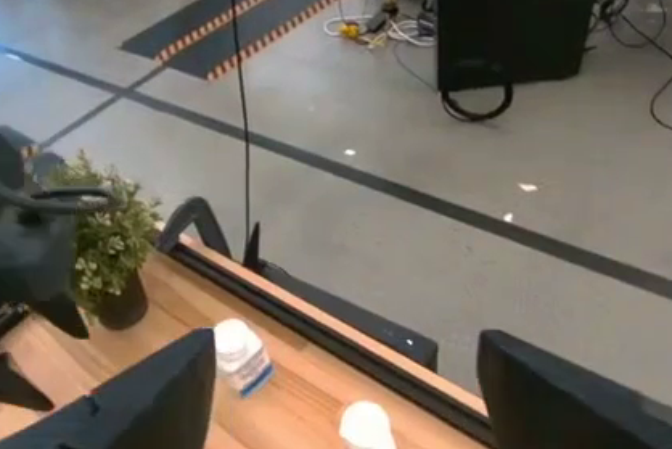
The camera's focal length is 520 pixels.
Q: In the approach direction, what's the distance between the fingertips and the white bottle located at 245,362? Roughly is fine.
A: 36 centimetres
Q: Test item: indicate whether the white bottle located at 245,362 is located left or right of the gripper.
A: left
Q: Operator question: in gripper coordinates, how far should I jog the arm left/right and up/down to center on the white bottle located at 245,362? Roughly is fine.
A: 7 centimetres left / 23 centimetres down
